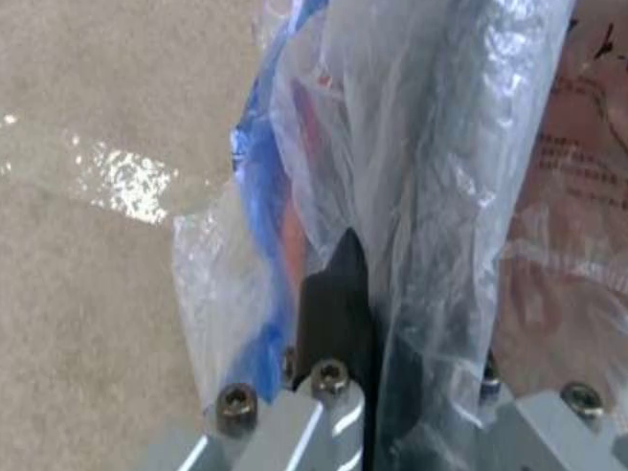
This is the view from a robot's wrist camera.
Checking: how far is the trash bin seen at <599, 211> from my camera right now?
1. 207mm
2. 95mm
1.

How far is pixel <362, 87> from the trash bin seen at <599, 211>?
1. 150mm
2. 77mm
3. 20mm
4. 39mm
1.

How far would I have to move to get from pixel <135, 49> to pixel <64, 50> in a straight line?
1. 59mm
2. 35mm
3. 169mm
4. 100mm
1.

What distance separates pixel <38, 235> from the camera?
1. 98mm
2. 202mm
3. 416mm
3.

Give me the range from the camera to pixel <64, 50>.
1. 643mm
2. 984mm
3. 420mm
4. 275mm
3.

